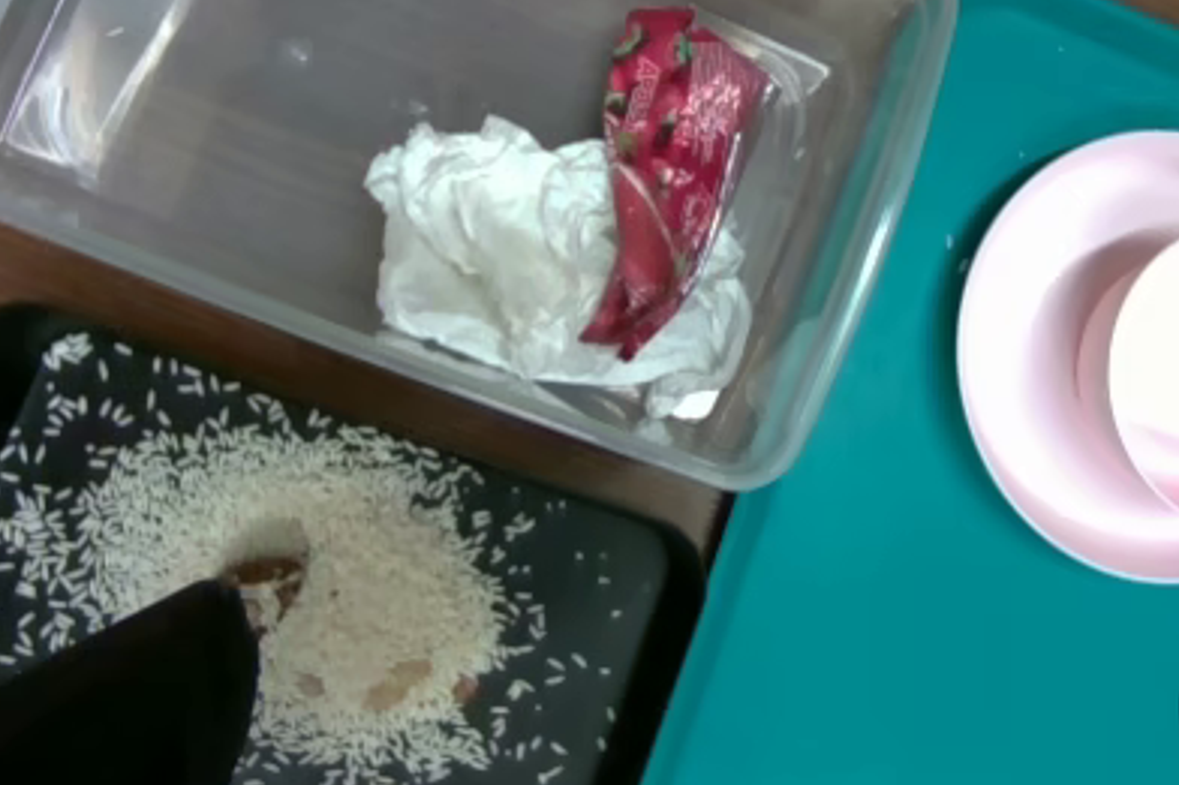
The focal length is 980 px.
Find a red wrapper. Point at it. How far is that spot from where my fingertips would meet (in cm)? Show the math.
Where the fingertips would meet: pixel (715, 637), depth ≈ 9.5 cm
Red wrapper: pixel (684, 82), depth ≈ 35.9 cm
Forward = object depth - fingertip depth = 35.9 - 9.5 = 26.4 cm
Right of the fingertips ≈ -1.4 cm
Down from the fingertips ≈ -11.0 cm
Distance = √(forward² + right² + down²) = √(26.4² + (-1.4)² + (-11.0)²) = 28.6 cm
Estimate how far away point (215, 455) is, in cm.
36.5
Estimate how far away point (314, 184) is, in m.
0.37
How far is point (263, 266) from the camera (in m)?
0.37
